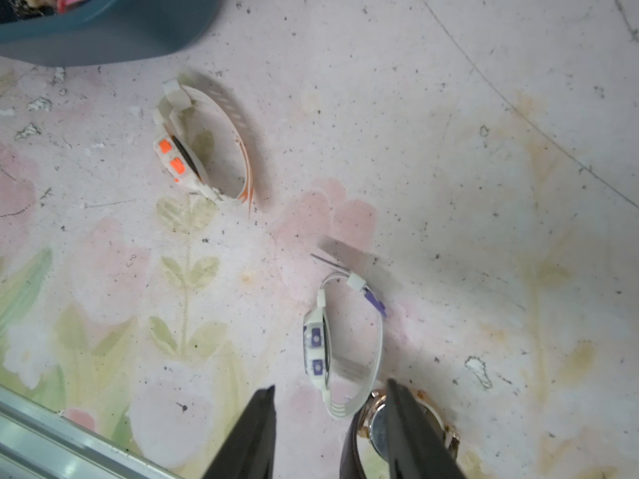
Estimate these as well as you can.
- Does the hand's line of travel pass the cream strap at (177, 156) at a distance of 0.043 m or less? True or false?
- false
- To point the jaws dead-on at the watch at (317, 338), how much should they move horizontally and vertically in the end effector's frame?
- left: 0.005 m / down: 0.027 m
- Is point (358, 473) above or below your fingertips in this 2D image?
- below
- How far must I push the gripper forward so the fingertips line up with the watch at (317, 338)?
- 0.051 m
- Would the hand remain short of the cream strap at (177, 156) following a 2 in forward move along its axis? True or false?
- true
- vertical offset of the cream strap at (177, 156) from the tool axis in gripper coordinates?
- up: 0.044 m
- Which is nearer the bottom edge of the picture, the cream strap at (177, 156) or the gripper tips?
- the gripper tips
